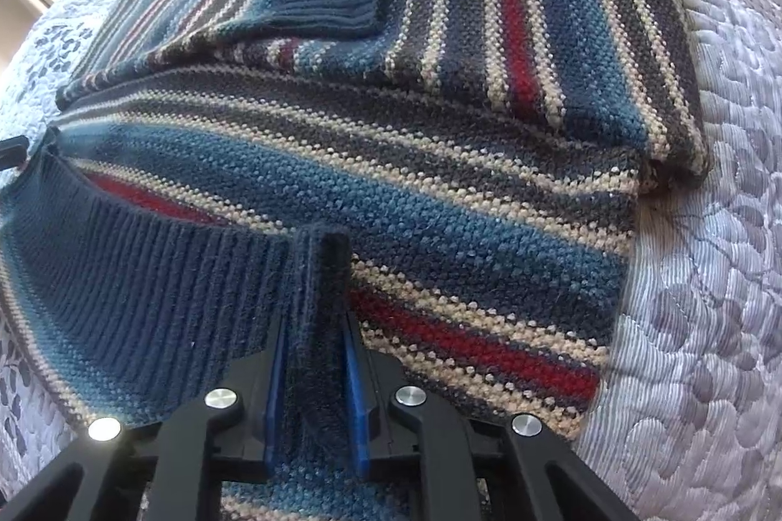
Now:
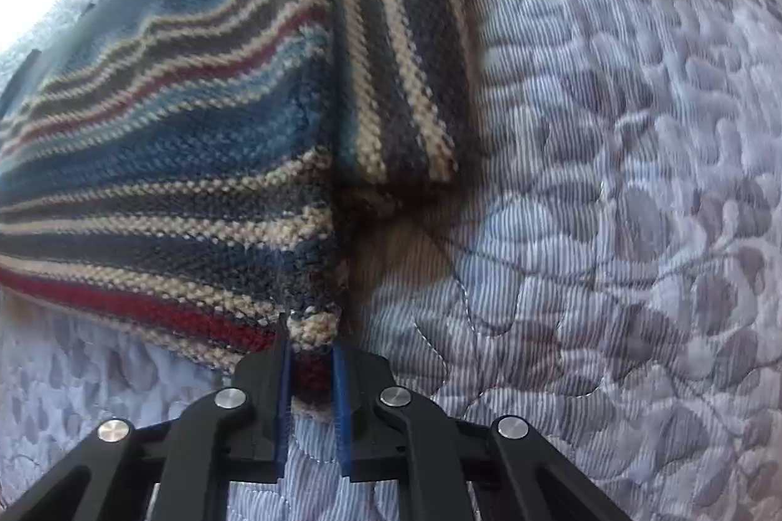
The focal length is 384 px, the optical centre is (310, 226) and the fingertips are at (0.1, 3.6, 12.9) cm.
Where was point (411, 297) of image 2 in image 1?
[660, 263]
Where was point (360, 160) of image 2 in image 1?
[651, 136]
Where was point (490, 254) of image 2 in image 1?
[714, 243]
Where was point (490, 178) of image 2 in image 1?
[706, 188]
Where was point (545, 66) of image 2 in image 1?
[737, 118]
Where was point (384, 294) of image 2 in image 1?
[645, 254]
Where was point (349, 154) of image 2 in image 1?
[642, 129]
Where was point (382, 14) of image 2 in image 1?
[643, 29]
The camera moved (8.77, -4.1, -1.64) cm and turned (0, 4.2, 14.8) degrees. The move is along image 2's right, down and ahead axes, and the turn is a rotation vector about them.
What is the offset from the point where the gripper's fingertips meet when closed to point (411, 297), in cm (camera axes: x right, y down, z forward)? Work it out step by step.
Match in image 1: (660, 263)
Lens distortion: too large to triangulate
Depth by eye ≈ 11.7 cm
Right of the camera = (x − centre x) × depth / focal length = (411 − 310) × 11.7 / 384 = 3.1 cm
Down from the camera = (y − centre y) × depth / focal length = (297 − 226) × 11.7 / 384 = 2.2 cm
Offset = (right, down, depth) − fingertips = (3.1, 2.2, 11.7) − (0.1, 3.6, 12.9) = (3.0, -1.4, -1.2) cm
If I closed now, would that point be between the fingertips? maybe
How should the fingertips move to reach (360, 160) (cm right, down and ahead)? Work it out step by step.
Match in image 1: (651, 136)
Lens distortion: too large to triangulate
Depth by eye ≈ 11.9 cm
Right of the camera = (x − centre x) × depth / focal length = (360 − 310) × 11.9 / 384 = 1.5 cm
Down from the camera = (y − centre y) × depth / focal length = (160 − 226) × 11.9 / 384 = -2.0 cm
Offset = (right, down, depth) − fingertips = (1.5, -2.0, 11.9) − (0.1, 3.6, 12.9) = (1.4, -5.6, -1.0) cm
If I closed now, would that point be between the fingertips? no
